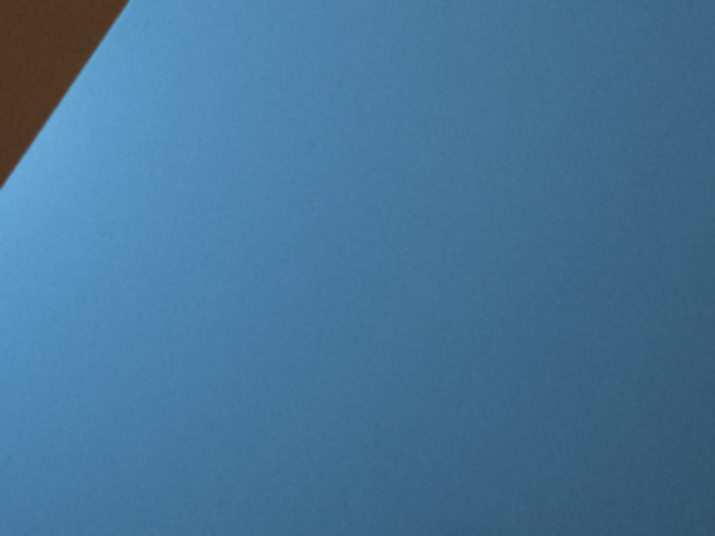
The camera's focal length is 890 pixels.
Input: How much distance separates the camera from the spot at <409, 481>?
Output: roughly 403 mm
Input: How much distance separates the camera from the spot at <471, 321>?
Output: roughly 398 mm
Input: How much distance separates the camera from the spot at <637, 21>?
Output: roughly 389 mm
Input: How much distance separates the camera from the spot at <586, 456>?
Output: roughly 400 mm
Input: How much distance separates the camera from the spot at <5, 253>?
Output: roughly 405 mm
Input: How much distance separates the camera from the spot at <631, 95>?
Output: roughly 391 mm
